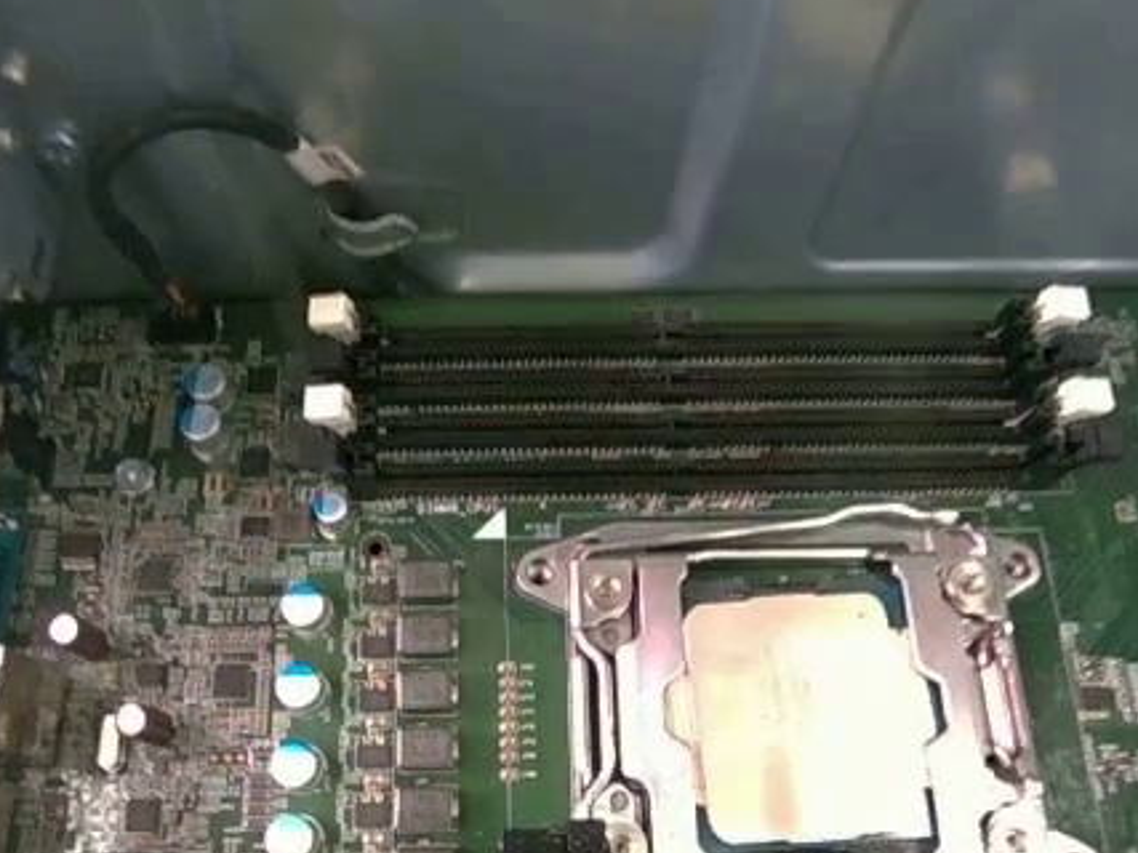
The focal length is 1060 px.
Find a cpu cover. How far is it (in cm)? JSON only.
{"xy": [803, 718], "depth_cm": 18.8}
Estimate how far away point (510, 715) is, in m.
0.196
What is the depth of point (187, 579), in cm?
20.6
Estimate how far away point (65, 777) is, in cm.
19.2
